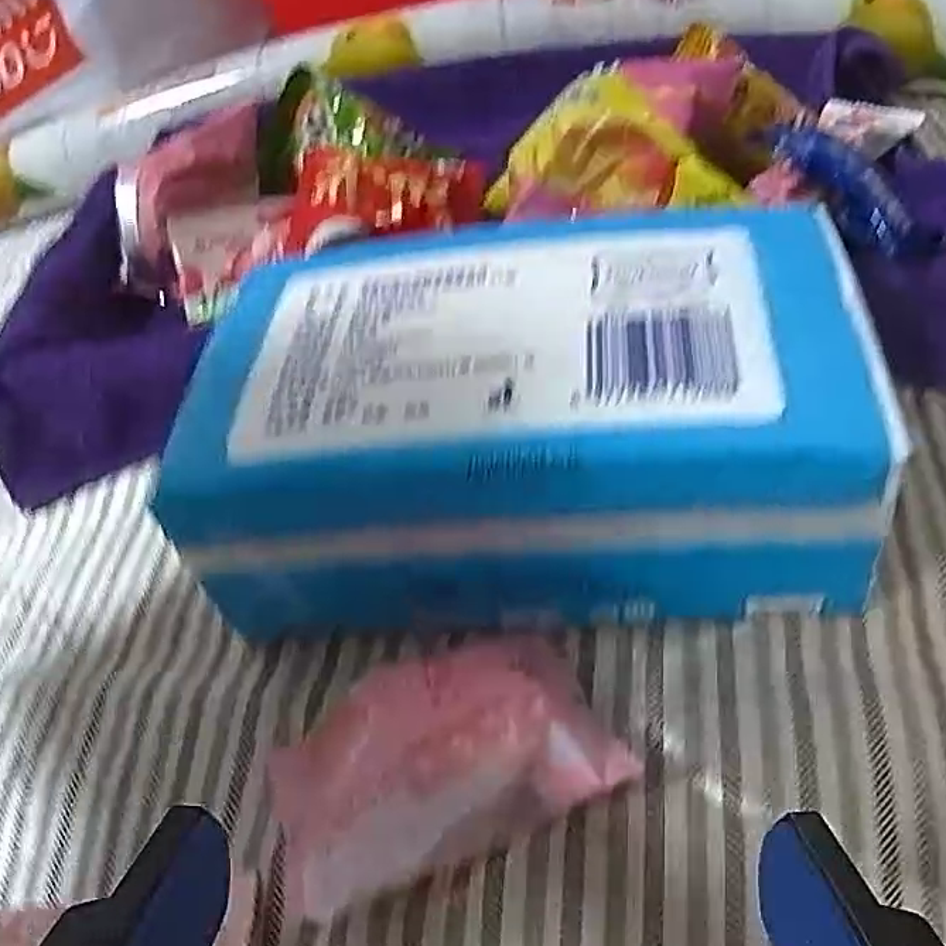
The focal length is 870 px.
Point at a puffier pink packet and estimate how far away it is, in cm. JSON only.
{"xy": [450, 762], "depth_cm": 16.4}
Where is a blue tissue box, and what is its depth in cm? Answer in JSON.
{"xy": [536, 422], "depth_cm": 16.5}
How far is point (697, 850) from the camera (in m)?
0.167
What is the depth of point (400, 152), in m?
0.318
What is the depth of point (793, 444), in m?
0.153
